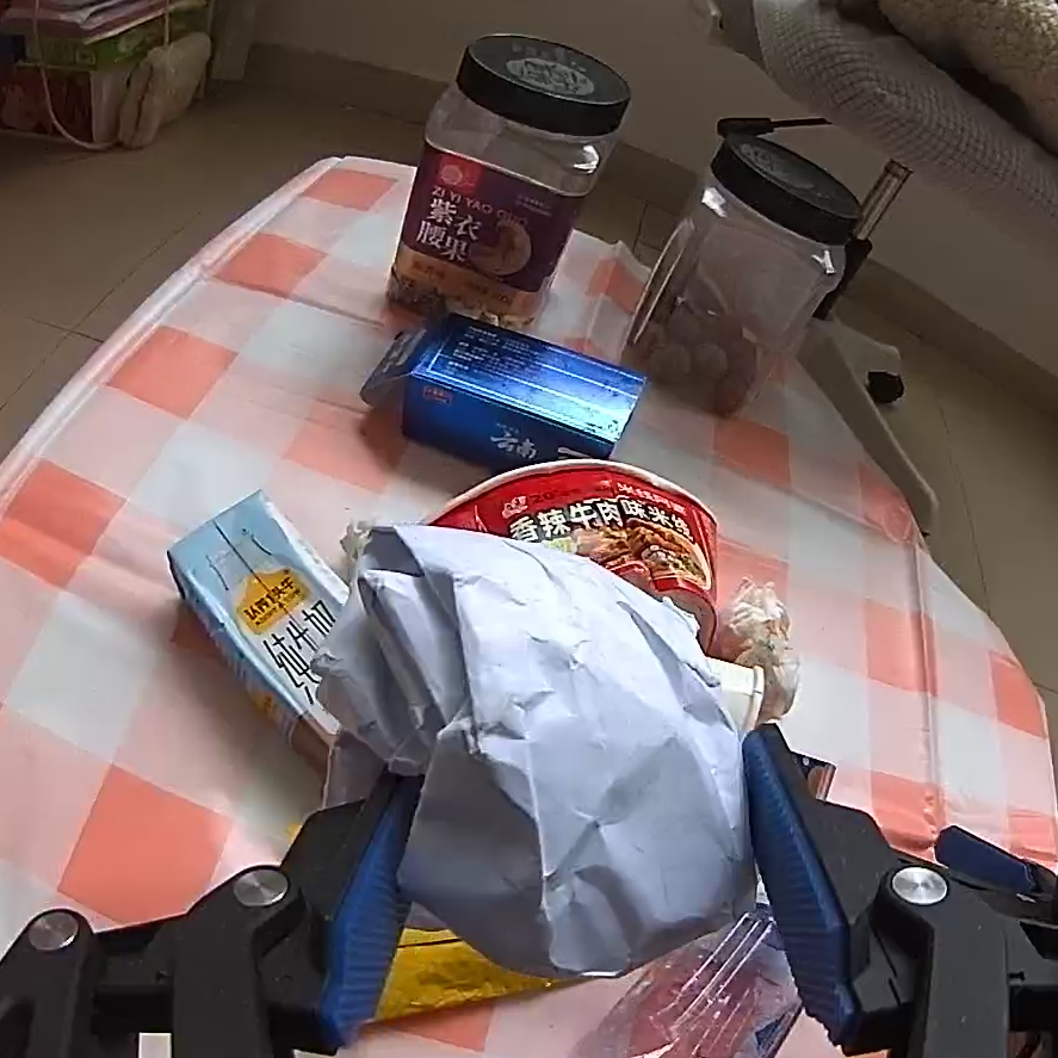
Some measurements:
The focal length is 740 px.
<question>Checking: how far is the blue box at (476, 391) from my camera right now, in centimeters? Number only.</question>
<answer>34.5</answer>
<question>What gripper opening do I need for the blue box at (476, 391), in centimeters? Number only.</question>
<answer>7.3</answer>
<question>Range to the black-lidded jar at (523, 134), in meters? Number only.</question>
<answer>0.325</answer>
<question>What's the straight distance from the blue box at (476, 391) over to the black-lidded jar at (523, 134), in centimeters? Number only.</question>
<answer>13.7</answer>
